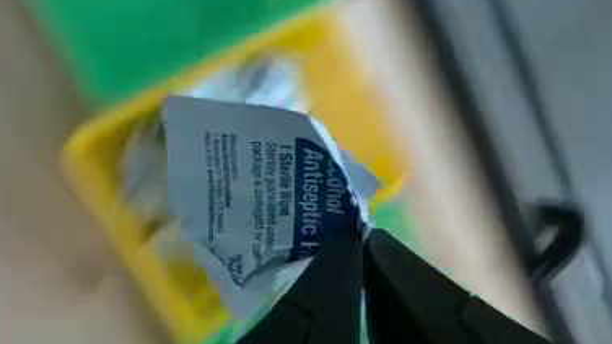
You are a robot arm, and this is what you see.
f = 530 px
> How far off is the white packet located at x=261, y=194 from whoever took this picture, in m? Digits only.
0.112
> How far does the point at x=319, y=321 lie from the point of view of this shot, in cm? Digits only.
6.7
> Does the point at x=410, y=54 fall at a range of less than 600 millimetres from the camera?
yes
